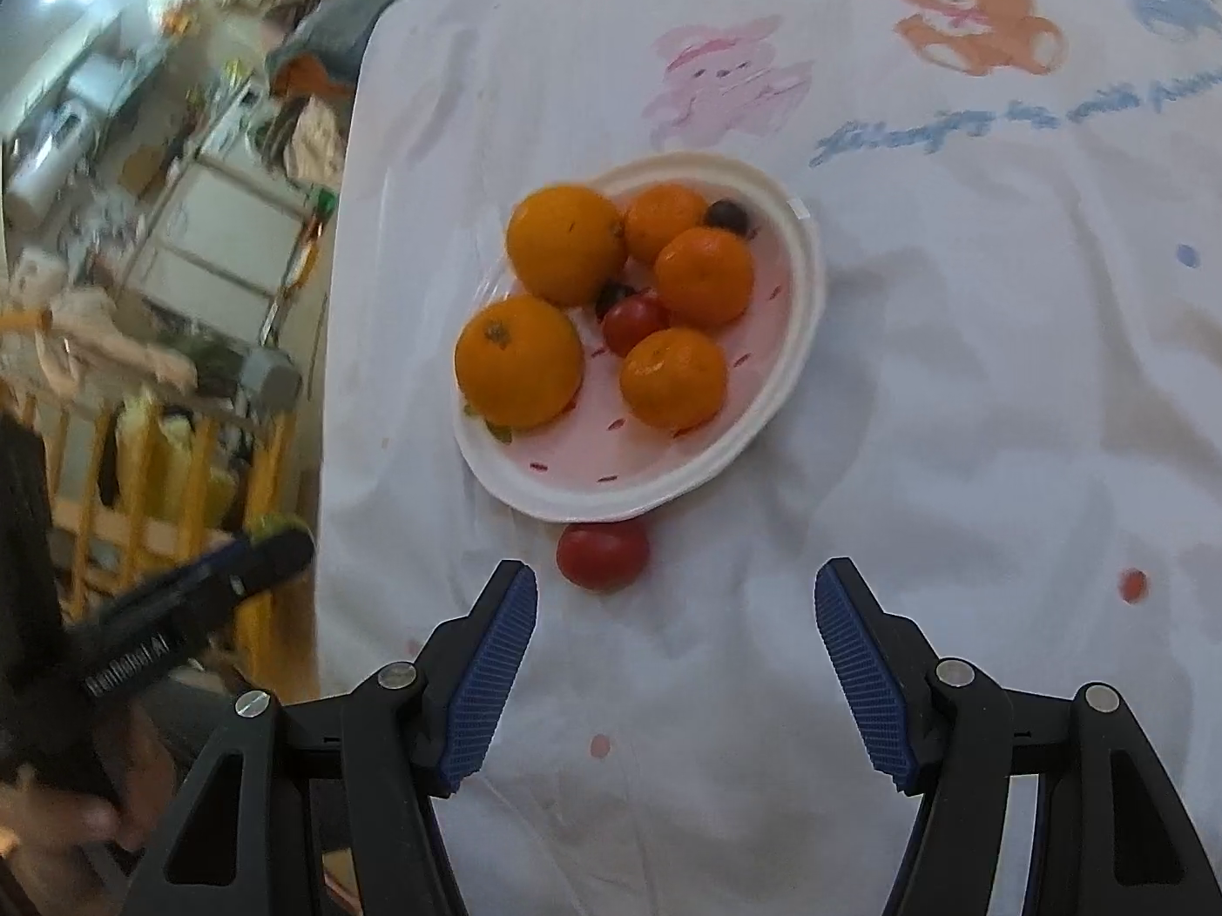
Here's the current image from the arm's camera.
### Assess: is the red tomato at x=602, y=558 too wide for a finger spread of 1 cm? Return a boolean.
True

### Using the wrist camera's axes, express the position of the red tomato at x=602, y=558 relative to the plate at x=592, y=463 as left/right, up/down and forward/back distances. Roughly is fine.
Right: 1 cm, down: 4 cm, back: 3 cm.

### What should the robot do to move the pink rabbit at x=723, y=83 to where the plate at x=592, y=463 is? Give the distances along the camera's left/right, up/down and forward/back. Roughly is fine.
Left: 7 cm, down: 23 cm, back: 4 cm.

